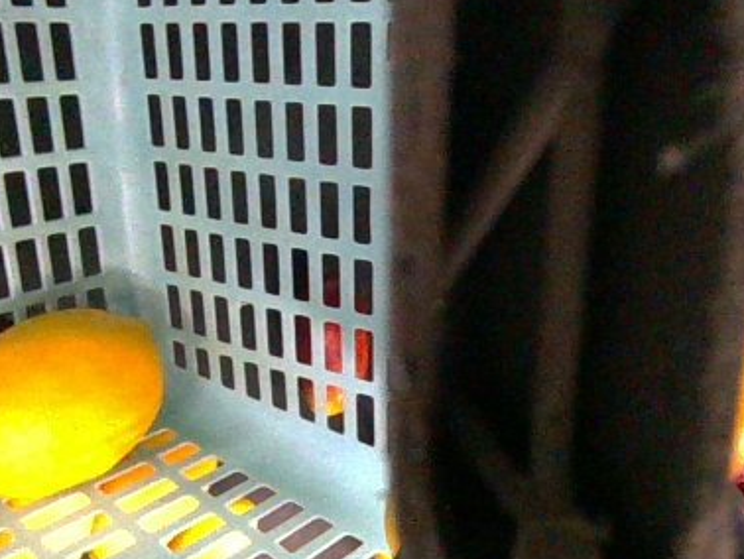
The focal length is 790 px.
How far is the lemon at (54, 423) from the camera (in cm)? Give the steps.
Physical span ≈ 6.4 cm
Opposite edges: (15, 325), (79, 484)
Span in the image = √((79 − 15)² + (484 − 325)²) = 171 px
Depth = focal length × physical span ÷ span in the image = 790 × 6.4 ÷ 171 = 29.6 cm
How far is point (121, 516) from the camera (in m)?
0.29
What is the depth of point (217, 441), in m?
0.33
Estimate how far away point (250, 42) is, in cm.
27.4
